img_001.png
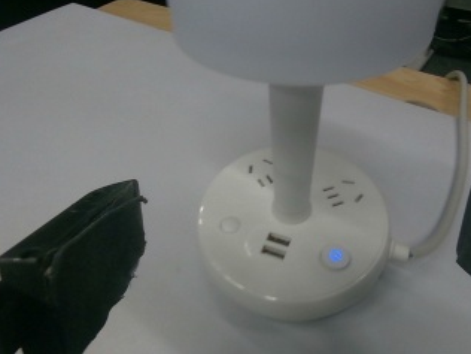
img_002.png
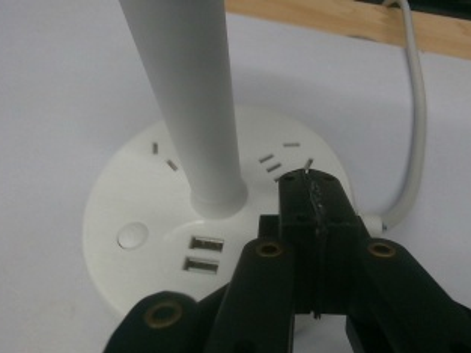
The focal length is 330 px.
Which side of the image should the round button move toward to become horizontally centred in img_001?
Left
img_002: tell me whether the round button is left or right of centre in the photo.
Left
